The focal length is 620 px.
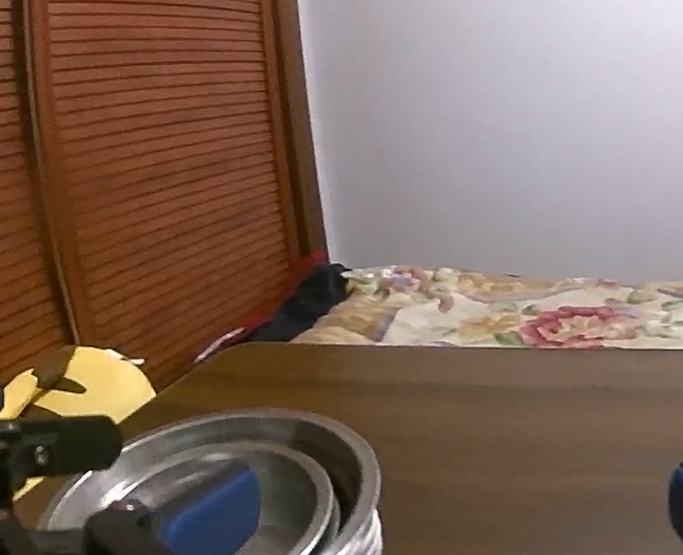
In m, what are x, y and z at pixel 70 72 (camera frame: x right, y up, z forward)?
(-0.485, 0.355, 0.973)

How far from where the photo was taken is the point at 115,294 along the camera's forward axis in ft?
3.56

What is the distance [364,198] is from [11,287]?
1.74 m

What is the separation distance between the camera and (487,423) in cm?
42.4

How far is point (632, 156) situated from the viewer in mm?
1948

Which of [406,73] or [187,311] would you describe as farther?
[406,73]

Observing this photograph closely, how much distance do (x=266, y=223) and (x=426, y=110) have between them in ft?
3.45

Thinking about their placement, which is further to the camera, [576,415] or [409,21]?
[409,21]

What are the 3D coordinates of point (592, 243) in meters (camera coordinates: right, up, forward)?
(0.892, 0.132, 2.096)

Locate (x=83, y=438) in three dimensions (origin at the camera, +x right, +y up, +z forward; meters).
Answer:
(-0.085, -0.049, 0.184)

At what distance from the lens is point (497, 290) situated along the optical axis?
5.006ft

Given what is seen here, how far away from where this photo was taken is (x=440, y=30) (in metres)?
2.16

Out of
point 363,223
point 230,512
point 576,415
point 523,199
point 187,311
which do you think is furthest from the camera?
point 363,223

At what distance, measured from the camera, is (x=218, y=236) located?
4.388ft

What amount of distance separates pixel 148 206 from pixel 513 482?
3.194 ft

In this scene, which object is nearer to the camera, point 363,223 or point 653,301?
point 653,301

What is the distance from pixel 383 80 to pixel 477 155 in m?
0.48

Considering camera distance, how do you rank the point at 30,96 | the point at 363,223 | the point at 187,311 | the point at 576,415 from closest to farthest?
1. the point at 576,415
2. the point at 30,96
3. the point at 187,311
4. the point at 363,223

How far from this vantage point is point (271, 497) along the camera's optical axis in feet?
1.02

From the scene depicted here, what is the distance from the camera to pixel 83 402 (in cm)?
82.8

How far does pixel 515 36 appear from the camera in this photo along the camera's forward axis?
203.2 cm

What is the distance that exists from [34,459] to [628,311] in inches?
51.56

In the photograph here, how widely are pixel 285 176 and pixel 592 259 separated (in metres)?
1.21
